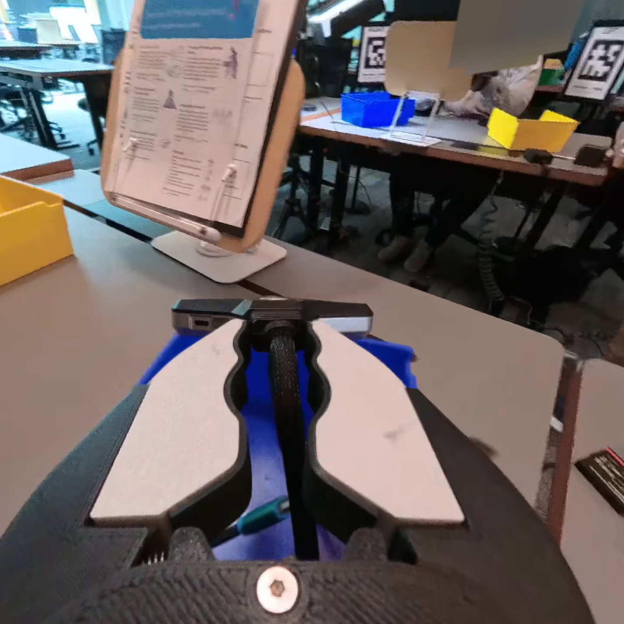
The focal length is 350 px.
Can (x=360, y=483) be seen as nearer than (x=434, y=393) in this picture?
Yes

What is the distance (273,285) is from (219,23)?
0.341m

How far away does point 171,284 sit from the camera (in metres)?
0.553

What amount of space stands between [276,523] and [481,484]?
253 mm

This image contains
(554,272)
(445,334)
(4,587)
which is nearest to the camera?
(4,587)

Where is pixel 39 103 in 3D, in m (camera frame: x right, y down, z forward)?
(-2.709, -2.047, 3.427)

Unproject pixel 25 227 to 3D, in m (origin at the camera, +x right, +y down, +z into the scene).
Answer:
(-0.440, -0.127, 0.509)

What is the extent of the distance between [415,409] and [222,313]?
0.099 metres

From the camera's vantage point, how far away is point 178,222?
0.487m

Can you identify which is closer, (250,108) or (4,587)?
(4,587)

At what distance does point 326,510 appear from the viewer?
0.070m

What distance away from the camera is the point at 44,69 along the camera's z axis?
280.1cm

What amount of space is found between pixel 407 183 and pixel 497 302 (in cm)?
77.1

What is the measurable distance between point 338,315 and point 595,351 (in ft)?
6.375

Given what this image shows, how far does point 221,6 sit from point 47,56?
219.62 inches

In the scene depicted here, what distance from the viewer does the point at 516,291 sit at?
1896 millimetres

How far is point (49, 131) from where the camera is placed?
3.600m

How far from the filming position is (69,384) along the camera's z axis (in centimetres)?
36.7

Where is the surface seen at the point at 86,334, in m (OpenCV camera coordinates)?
(-0.302, 0.031, 0.438)

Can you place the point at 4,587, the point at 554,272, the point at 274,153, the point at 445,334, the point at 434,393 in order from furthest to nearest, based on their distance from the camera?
the point at 554,272, the point at 445,334, the point at 274,153, the point at 434,393, the point at 4,587

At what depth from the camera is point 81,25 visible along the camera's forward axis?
493.2 centimetres

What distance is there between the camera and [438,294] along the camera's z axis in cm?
192.2
